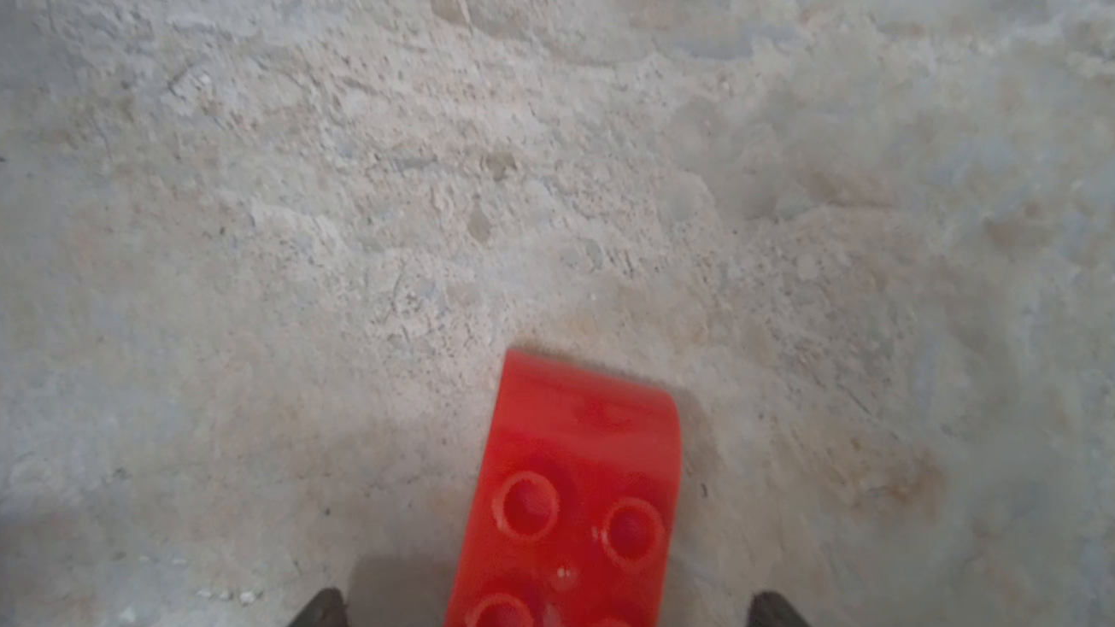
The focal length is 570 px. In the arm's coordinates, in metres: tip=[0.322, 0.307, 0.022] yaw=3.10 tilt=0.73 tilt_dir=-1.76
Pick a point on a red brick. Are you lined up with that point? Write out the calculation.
Red brick: pixel (568, 529)
Going straight down, the gripper lands at: (550, 617)
Error right in the image ≈ 0.002 m
Error up in the image ≈ 0.014 m
Image right, in the arm's axes = (cos(yaw), sin(yaw)) = (cos(3.10), sin(3.10)) = (-0.999, 0.042)
Image up, in the arm's axes = (-sin(yaw), cos(yaw)) = (-0.042, -0.999)
Move = error right × image right + error up × image up = 0.002 × (-0.999, 0.042) + 0.014 × (-0.042, -0.999) = (-0.003, -0.014) m
Target = tip + move = (0.322, 0.307) + (-0.003, -0.014) = (0.319, 0.293) m
Distance to move = √((-0.003)² + (-0.014)²) = 0.014 m
Lined up (within 0.02 m)? 0.014 < 0.02, so yes
